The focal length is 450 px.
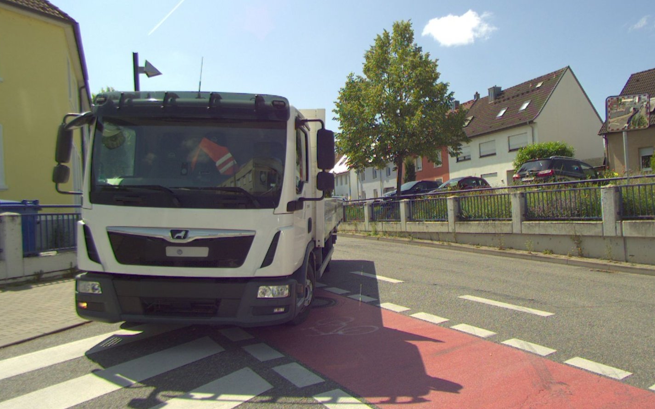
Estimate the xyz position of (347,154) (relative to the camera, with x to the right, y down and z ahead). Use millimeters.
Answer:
(1092, -2588, 24090)

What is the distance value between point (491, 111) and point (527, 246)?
34168 mm

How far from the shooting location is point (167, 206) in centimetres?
466

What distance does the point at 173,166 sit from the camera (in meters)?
5.98

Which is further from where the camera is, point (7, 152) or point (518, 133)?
point (518, 133)

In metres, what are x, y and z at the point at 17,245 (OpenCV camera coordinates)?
(-5.77, 0.73, 8.71)

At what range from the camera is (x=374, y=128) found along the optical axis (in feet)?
64.1

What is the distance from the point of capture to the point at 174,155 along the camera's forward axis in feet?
19.7

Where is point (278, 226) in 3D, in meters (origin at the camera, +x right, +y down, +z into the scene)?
(-0.50, 0.22, 4.65)

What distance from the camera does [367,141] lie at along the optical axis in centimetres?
2292

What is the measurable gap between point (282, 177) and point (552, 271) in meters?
7.20

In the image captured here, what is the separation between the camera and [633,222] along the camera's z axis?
1001 centimetres

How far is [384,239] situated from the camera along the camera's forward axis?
1689 centimetres

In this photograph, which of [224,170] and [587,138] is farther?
[587,138]

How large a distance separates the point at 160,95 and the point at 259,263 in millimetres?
2049

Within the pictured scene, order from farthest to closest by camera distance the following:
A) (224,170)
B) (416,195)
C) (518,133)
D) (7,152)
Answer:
(518,133), (416,195), (7,152), (224,170)

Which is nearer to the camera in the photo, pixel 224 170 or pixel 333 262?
pixel 224 170

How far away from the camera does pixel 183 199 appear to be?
4.68 metres

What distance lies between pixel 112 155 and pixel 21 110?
11.7 meters

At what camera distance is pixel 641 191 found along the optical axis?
10.4 m

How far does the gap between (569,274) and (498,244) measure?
409cm

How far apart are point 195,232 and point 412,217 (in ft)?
43.6

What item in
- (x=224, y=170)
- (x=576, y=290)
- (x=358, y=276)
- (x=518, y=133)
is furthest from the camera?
(x=518, y=133)
